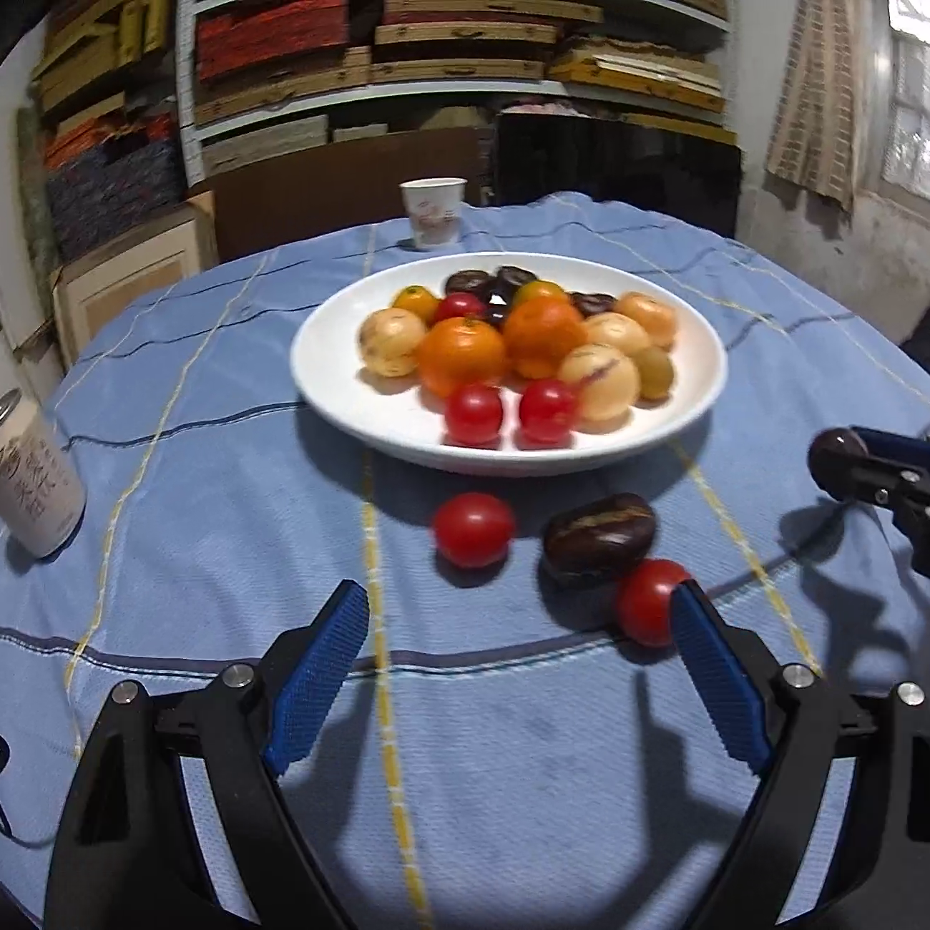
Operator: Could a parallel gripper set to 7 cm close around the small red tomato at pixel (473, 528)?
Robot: yes
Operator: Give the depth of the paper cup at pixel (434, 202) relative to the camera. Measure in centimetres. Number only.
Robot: 41.7
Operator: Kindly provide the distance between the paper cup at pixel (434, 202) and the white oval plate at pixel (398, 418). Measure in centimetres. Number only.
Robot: 33.8
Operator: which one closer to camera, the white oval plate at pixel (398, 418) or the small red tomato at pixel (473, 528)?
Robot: small red tomato
